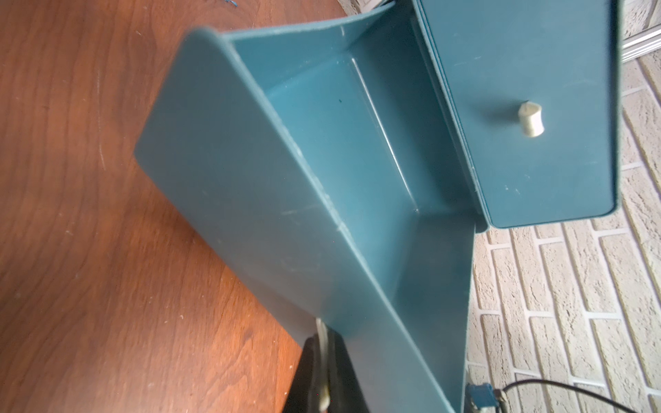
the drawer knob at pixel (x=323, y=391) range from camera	6.5cm.
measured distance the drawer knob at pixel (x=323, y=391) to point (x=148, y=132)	9.2cm.
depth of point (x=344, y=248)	6.7cm.
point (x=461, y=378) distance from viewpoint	13.8cm.
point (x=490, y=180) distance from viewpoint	17.9cm.
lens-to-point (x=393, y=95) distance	18.6cm.
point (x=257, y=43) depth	6.9cm.
